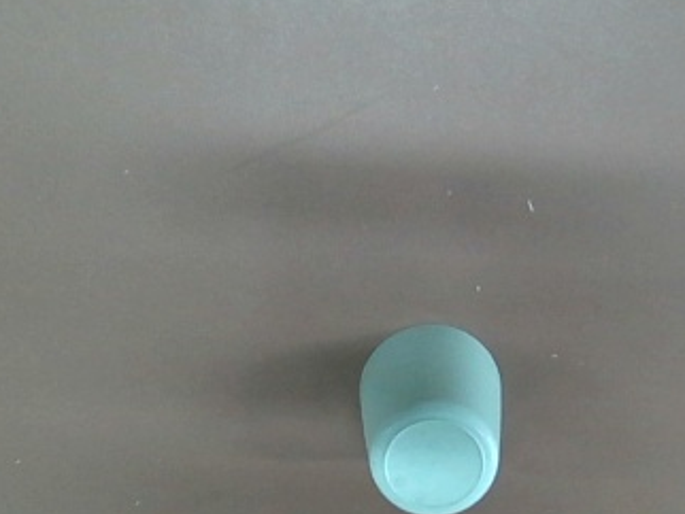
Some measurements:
What distance is point (490, 321) from the camera at, in centimetres? about 42 centimetres
In the actual world, point (139, 453) is how far from point (396, 317), in centimetres? about 16 centimetres
Tell me the distance from the viewpoint to point (130, 372). Answer in centimetres. about 44 centimetres
What's the spatial distance between point (490, 321) and point (583, 103), in centimetres? about 12 centimetres
Compute the depth of point (583, 103) in camera coordinates. Answer in centimetres. about 39 centimetres
